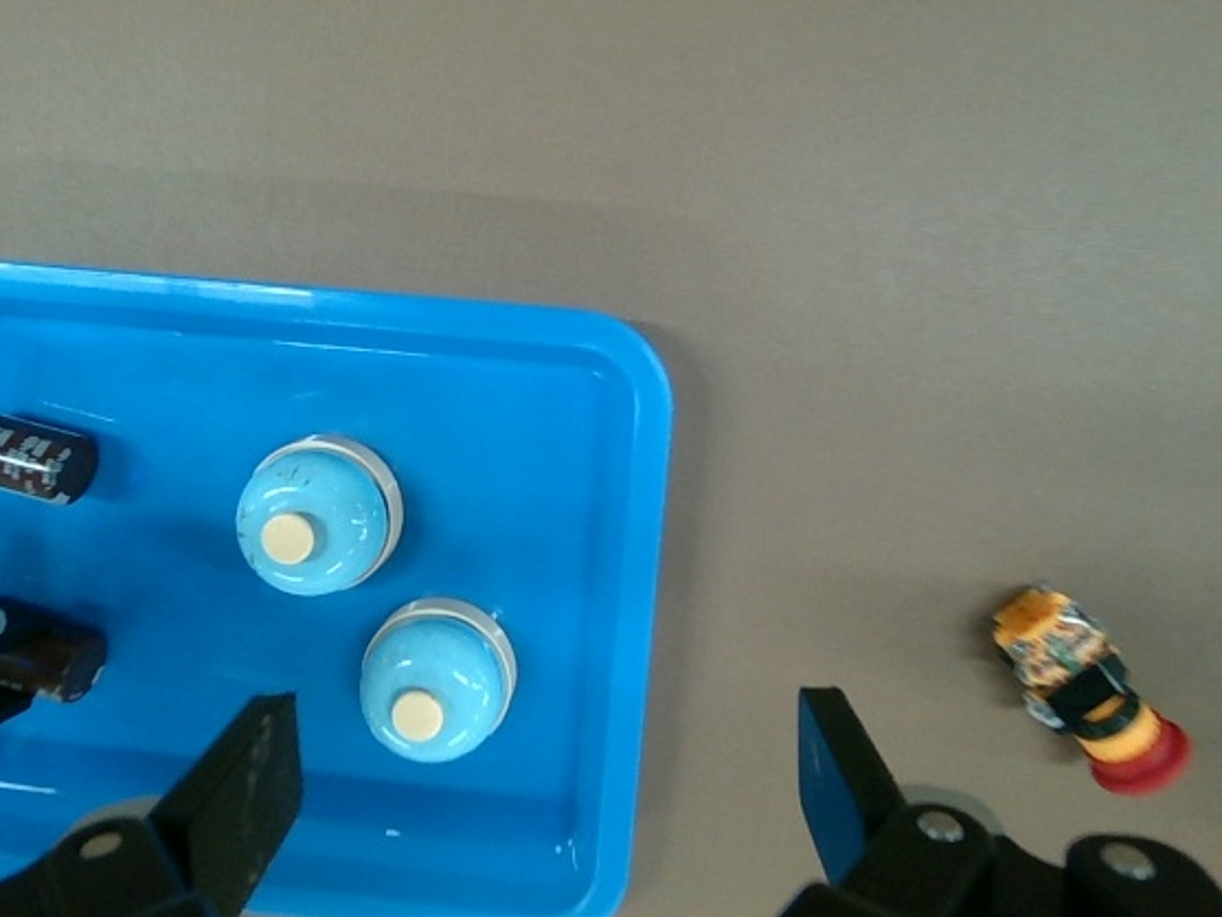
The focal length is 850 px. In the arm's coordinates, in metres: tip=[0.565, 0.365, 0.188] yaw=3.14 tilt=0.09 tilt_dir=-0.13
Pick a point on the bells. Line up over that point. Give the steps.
Bells: at (314, 518)
Going straight down, the gripper lands at: (611, 499)
Error right in the image ≈ -0.111 m
Error up in the image ≈ -0.001 m
Image right, in the arm's axes = (cos(yaw), sin(yaw)) = (cos(3.14), sin(3.14)) = (-1.000, 0.002)
Image up, in the arm's axes = (-sin(yaw), cos(yaw)) = (-0.002, -1.000)
Move = error right × image right + error up × image up = -0.111 × (-1.000, 0.002) + (-0.001) × (-0.002, -1.000) = (0.111, 0.001) m
Target = tip + move = (0.565, 0.365) + (0.111, 0.001) = (0.676, 0.366) m
Distance to move = √(0.111² + 0.001²) = 0.111 m
Lined up before moving (within 0.02 m)? 0.111 ≥ 0.02, so no
